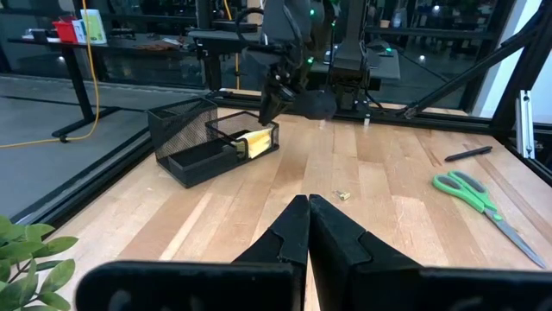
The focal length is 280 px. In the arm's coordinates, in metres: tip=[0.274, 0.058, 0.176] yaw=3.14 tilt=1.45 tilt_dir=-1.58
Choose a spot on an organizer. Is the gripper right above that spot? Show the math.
Organizer: at (194, 136)
Going straight down, the gripper lands: below the image
Offset right in the image ≈ -0.154 m
Offset up in the image ≈ 0.367 m
Image right, in the arm's axes = (cos(yaw), sin(yaw)) = (cos(3.14), sin(3.14)) = (-1.000, 0.002)
Image up, in the arm's axes = (-sin(yaw), cos(yaw)) = (-0.002, -1.000)
Move = offset right × image right + offset up × image up = -0.154 × (-1.000, 0.002) + 0.367 × (-0.002, -1.000) = (0.153, -0.367) m
Goal = tip + move = (0.274, 0.058) + (0.153, -0.367) = (0.427, -0.309) m
Distance to move = √(0.153² + (-0.367)²) = 0.398 m
Lined up (within 0.02 m)? 0.398 ≥ 0.02, so no
